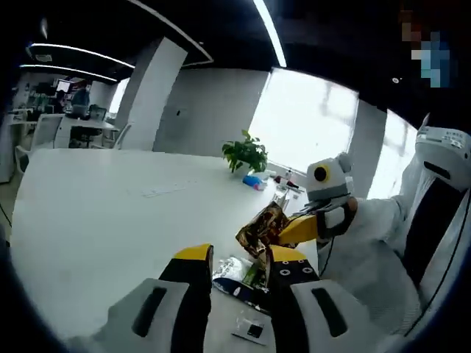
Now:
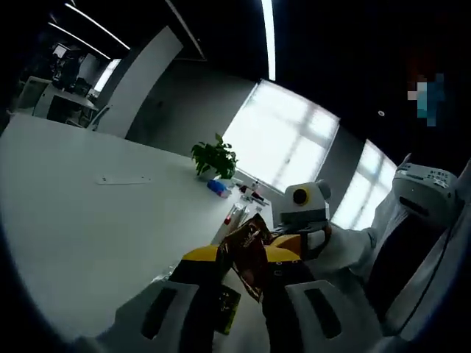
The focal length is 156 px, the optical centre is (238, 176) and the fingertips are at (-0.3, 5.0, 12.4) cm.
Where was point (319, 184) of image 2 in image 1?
[338, 159]
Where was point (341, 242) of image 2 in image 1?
[369, 213]
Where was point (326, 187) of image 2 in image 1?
[345, 161]
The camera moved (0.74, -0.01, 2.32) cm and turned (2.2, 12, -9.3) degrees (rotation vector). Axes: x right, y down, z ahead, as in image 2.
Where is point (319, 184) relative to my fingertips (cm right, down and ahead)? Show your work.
Same point in image 1: (338, 159)
Lens distortion: too large to triangulate
Depth: about 24.6 cm
Right of the camera: about 14.0 cm
Down from the camera: about 1.4 cm
Offset = (right, down, depth) - fingertips = (14.0, 1.4, 24.6) - (-0.3, 5.0, 12.4) = (14.3, -3.6, 12.2) cm
Is that point where the fingertips would close? no
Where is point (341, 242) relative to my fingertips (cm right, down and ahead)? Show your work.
Same point in image 1: (369, 213)
Lens distortion: too large to triangulate
Depth: about 22.9 cm
Right of the camera: about 19.4 cm
Down from the camera: about 12.5 cm
Offset = (right, down, depth) - fingertips = (19.4, 12.5, 22.9) - (-0.3, 5.0, 12.4) = (19.7, 7.5, 10.5) cm
Is that point where the fingertips would close? no
